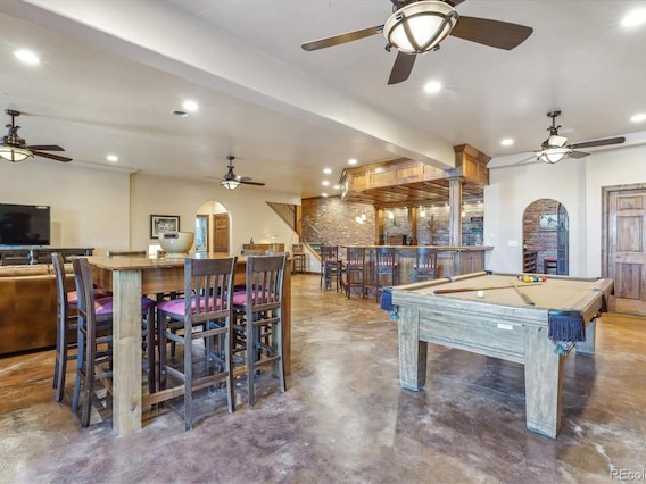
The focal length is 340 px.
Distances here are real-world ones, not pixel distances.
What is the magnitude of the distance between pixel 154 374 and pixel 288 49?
9.32 ft

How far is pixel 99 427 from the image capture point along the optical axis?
2.20 metres

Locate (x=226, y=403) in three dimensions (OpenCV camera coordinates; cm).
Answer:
(-72, 122, 256)

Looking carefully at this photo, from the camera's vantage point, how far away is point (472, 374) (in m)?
3.14

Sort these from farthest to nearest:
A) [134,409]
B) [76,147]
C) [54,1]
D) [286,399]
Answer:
[76,147], [286,399], [134,409], [54,1]

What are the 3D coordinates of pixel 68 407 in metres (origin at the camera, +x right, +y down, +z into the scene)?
(-1.85, 1.20, 2.47)

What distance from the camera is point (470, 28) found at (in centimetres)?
202

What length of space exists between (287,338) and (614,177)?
602 centimetres

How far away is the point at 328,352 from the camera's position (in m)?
3.69

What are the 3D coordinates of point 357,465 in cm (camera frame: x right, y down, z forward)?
(19, 122, 186)

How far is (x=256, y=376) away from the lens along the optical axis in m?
3.06

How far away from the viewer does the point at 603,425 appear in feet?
7.51

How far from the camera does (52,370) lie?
3.12m

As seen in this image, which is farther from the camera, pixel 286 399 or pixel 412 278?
pixel 412 278

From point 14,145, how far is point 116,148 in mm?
1808

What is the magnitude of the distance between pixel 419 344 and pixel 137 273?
84.4 inches

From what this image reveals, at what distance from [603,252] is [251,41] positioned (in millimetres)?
6276

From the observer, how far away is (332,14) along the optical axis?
247 centimetres

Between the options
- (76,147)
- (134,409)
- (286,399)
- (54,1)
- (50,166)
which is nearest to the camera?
(54,1)

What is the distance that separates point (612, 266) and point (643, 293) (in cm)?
56

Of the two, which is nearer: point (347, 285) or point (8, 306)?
point (8, 306)

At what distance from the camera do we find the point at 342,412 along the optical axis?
242 centimetres

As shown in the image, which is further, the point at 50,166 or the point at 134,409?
the point at 50,166
